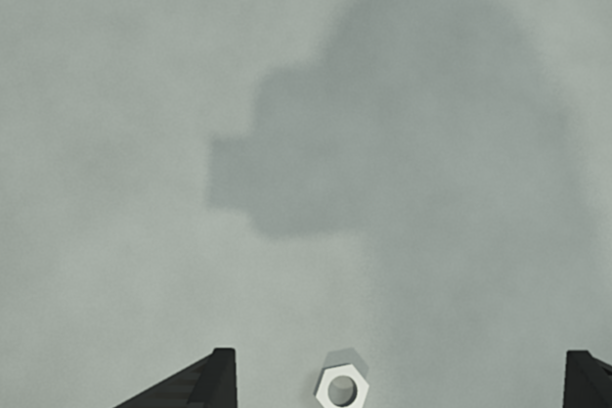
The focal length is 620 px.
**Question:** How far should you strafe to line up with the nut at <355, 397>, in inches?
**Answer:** Just about 0.5 inches to the left.

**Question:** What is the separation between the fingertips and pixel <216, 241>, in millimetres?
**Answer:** About 132 millimetres.

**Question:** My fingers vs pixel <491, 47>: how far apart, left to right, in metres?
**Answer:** My estimate is 0.056 metres to the right.

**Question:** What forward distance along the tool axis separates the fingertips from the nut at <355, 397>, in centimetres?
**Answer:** Approximately 9.0 centimetres.

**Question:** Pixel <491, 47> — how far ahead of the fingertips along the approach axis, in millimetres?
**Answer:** 177 millimetres ahead.

